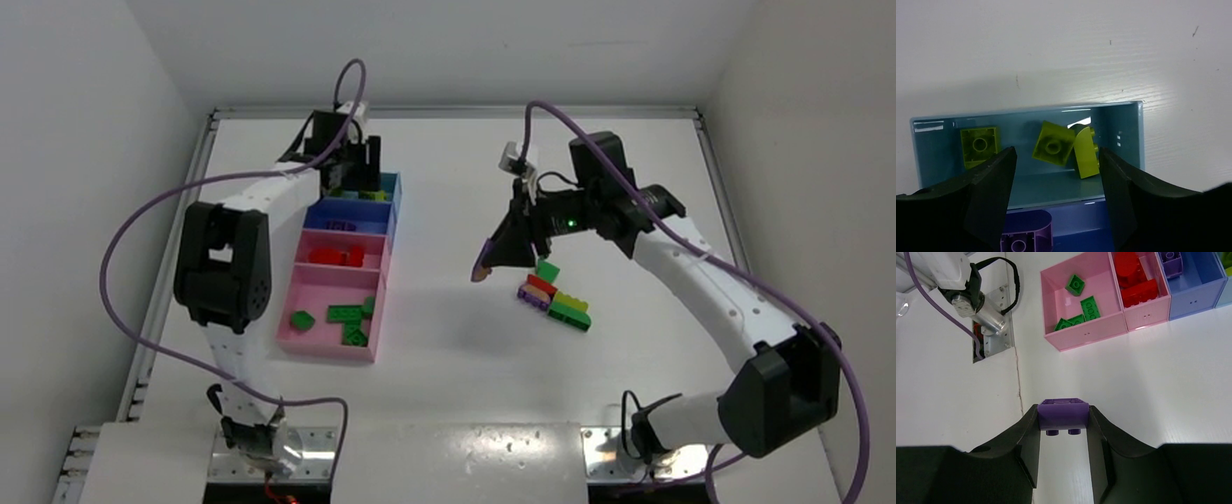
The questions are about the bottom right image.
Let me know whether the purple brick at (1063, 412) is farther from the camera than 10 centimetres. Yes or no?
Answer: yes
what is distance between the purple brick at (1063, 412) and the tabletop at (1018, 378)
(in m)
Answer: It comes to 0.359 metres.
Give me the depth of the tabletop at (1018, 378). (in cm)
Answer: Approximately 47.2 centimetres.
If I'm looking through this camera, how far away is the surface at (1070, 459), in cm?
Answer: It's 38.1 centimetres away.
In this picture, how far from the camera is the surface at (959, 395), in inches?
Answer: I'd estimate 20.7 inches.
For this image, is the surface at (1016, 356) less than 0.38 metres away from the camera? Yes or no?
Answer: no
